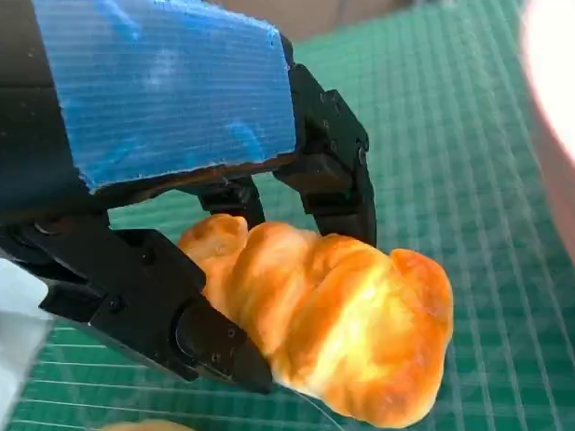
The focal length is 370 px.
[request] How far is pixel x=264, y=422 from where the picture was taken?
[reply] 14.5 centimeters
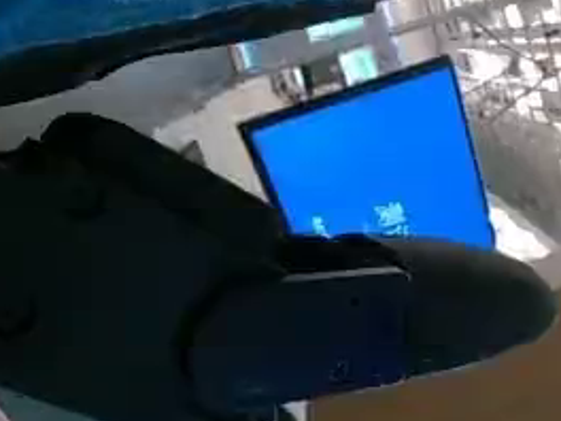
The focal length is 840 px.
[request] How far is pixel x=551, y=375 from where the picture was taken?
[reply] 398.2 centimeters
